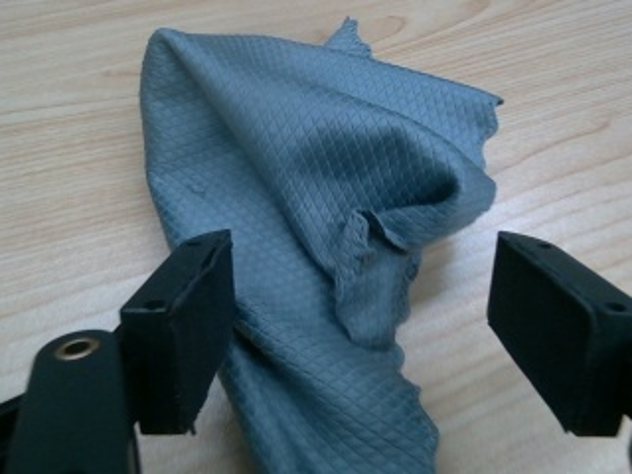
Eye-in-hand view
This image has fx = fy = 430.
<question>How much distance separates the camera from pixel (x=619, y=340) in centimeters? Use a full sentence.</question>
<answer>From the viewpoint of this photo, pixel (x=619, y=340) is 6.4 cm away.</answer>
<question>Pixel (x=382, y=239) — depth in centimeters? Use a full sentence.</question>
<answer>The camera depth at pixel (x=382, y=239) is 10.2 cm.</answer>
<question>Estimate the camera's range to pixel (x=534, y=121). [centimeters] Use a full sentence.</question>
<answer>Pixel (x=534, y=121) sits 17.7 cm from the camera.</answer>
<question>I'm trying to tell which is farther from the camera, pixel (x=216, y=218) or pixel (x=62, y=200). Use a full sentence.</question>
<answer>Of the two, pixel (x=216, y=218) and pixel (x=62, y=200), the farther is pixel (x=62, y=200).</answer>
